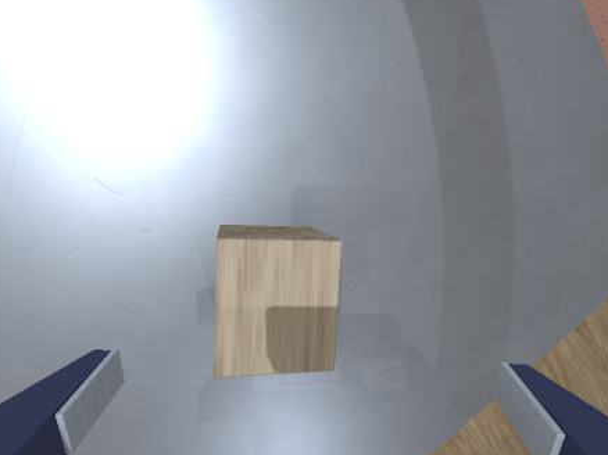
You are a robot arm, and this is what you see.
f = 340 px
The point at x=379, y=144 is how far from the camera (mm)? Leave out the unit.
220
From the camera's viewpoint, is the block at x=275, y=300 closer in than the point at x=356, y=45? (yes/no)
Yes
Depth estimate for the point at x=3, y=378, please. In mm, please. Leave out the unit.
188
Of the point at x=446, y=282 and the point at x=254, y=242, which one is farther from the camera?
point at x=446, y=282
